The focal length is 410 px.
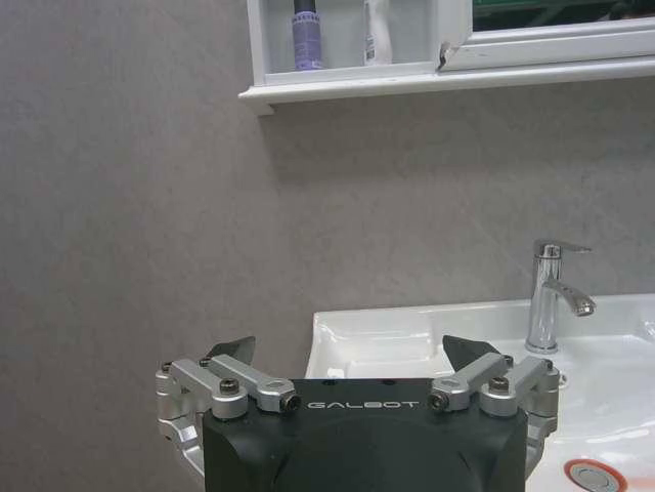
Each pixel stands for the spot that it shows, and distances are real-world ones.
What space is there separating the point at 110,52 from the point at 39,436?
77.6cm

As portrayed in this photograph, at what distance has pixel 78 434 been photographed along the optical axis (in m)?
0.823

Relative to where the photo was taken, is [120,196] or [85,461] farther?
[85,461]

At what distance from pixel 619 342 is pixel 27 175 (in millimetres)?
1103

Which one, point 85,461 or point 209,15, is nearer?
point 209,15

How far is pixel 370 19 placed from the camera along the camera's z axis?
606 mm

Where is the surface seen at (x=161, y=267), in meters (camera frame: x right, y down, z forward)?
(-0.319, 0.029, 0.756)

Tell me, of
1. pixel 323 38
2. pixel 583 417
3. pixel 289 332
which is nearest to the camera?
pixel 583 417

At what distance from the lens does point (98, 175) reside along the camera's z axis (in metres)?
0.731

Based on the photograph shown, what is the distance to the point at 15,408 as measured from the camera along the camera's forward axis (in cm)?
81.9

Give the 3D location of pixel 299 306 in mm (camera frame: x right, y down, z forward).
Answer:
(-58, 104, 755)

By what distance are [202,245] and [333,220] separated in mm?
248

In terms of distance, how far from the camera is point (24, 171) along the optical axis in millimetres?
736

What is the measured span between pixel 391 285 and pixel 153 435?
0.575 metres

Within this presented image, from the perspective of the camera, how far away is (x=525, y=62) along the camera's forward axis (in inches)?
22.28

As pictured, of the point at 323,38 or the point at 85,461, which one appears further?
the point at 85,461

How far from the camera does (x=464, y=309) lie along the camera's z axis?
720 mm

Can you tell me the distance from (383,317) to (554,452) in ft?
1.072

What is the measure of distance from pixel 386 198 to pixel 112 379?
647 mm

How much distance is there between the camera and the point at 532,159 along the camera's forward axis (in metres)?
0.691

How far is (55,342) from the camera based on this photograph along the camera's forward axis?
790 mm

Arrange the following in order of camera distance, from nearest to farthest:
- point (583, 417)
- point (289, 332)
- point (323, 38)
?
point (583, 417) → point (323, 38) → point (289, 332)

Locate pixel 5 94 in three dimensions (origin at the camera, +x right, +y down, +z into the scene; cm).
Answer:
(-58.4, -28.2, 71.5)
